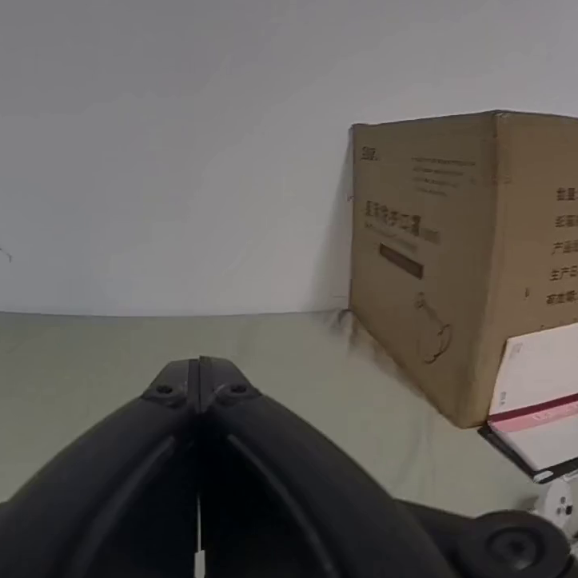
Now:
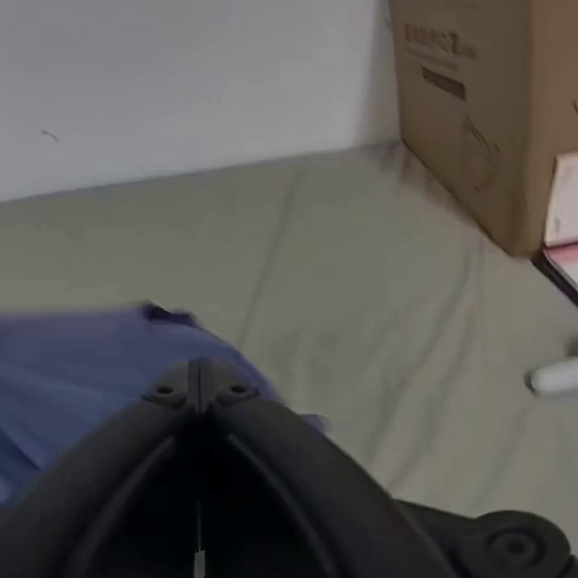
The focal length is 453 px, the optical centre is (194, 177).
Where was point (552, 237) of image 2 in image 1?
[497, 409]
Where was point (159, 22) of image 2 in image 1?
[134, 165]
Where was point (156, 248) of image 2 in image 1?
[105, 390]
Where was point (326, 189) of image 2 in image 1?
[276, 351]
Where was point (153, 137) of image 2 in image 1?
[108, 276]
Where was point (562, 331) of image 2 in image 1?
[510, 493]
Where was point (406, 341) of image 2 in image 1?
hidden
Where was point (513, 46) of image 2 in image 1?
[476, 236]
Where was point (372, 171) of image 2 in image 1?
[321, 335]
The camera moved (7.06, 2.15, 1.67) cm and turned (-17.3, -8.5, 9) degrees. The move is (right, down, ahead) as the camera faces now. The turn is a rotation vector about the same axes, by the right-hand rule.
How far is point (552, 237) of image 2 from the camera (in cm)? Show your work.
In image 1: (497, 409)
Lens distortion: too large to triangulate
Depth: about 53.2 cm
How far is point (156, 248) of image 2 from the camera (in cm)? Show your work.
In image 1: (105, 390)
Lens distortion: too large to triangulate
Depth: about 82.1 cm
